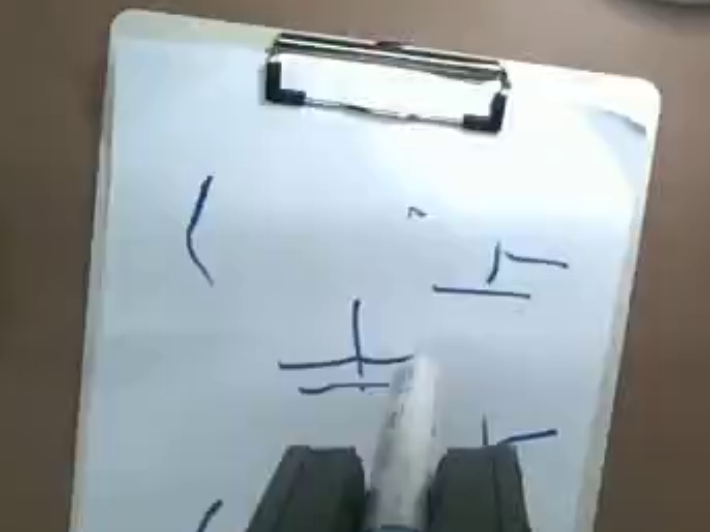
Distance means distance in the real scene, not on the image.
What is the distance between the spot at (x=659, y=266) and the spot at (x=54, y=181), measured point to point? 251 millimetres.
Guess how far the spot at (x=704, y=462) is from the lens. 334 millimetres.
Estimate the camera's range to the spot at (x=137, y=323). 344 millimetres.
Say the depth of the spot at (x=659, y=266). 323 millimetres.
